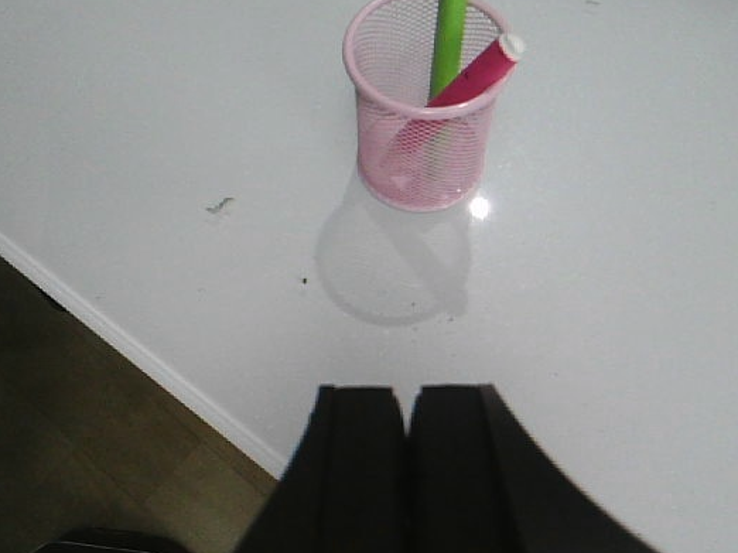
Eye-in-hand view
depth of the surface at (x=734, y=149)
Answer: roughly 44.5cm
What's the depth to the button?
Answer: not found
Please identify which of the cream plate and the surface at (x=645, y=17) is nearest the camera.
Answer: no cream plate visible
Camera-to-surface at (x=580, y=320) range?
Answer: roughly 39.4cm
